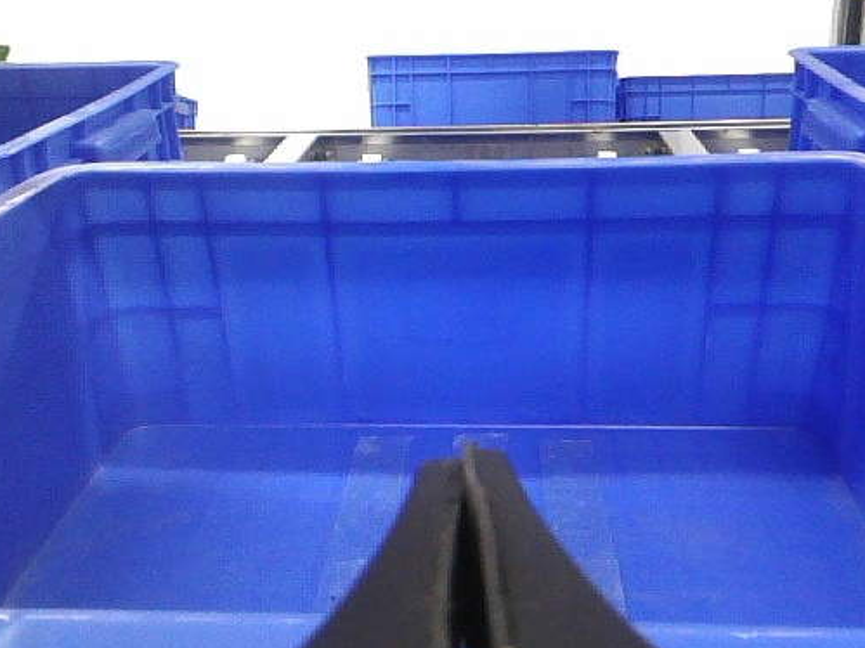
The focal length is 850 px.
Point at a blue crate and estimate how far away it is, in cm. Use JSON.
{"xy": [512, 89], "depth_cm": 134.4}
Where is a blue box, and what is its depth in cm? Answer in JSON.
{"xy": [181, 376], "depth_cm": 48.1}
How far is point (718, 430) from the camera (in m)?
0.471
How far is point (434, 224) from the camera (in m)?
0.435
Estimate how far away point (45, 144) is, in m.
0.513
